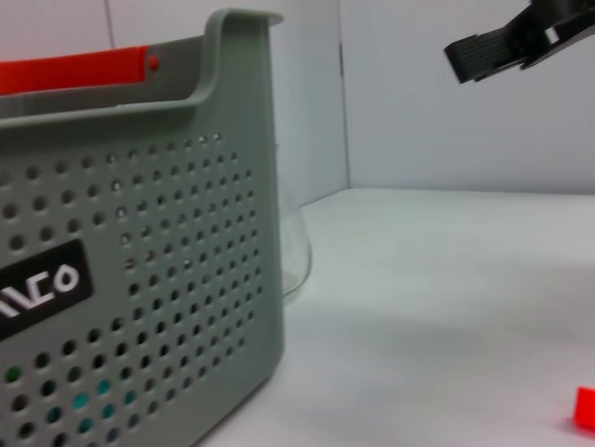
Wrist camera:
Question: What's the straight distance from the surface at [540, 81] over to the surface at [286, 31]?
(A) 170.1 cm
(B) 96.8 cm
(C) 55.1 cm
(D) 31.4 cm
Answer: D

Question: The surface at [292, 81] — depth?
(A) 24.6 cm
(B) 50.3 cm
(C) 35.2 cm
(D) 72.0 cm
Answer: D

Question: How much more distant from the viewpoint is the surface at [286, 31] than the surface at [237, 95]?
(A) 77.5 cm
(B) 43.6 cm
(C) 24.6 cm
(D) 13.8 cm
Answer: B

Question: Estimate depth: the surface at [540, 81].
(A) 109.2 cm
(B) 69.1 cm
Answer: B

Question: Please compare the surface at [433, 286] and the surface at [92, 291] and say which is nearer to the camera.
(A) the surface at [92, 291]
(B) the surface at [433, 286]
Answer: A

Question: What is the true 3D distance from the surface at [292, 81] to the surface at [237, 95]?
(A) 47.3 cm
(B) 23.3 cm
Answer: A

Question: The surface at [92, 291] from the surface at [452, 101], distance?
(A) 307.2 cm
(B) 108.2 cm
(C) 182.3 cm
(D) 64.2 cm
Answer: D

